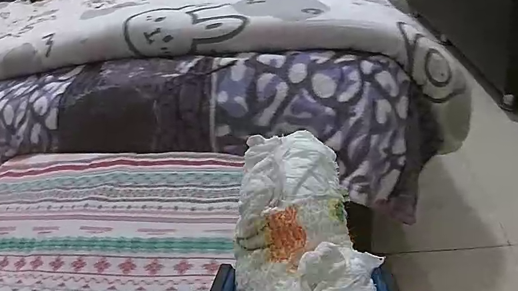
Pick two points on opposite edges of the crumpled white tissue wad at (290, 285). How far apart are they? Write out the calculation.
Physical span ≈ 3.7 cm
Opposite edges: (238, 290), (371, 278)
Span in the image = √((371 − 238)² + (290 − 278)²) = 134 px
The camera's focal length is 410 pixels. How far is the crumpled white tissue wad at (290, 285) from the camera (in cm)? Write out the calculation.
Distance = focal length × physical span ÷ span in the image = 410 × 3.7 ÷ 134 = 11.3 cm
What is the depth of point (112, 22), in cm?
61.8
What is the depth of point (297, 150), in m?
0.127
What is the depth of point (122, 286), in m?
0.343
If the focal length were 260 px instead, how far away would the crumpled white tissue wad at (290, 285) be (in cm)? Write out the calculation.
Distance = focal length × physical span ÷ span in the image = 260 × 3.7 ÷ 134 = 7.2 cm
